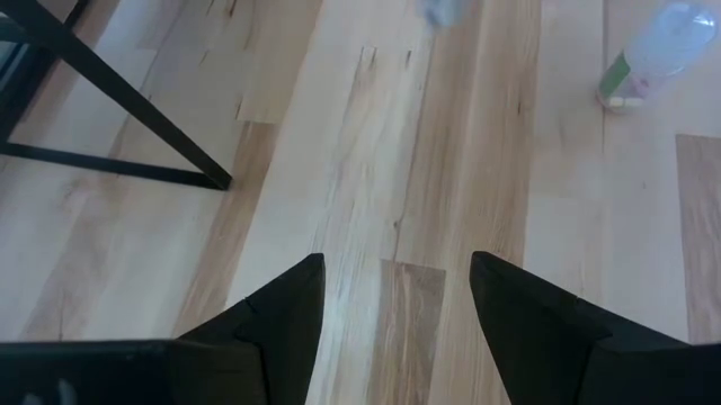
is the gripper right of the bottle at (x=671, y=41)
No.
How far forward must the end effector still travel before its fingertips draw level with the bottle at (x=671, y=41)? Measure in mm. Roughly is fine. Number only.
116
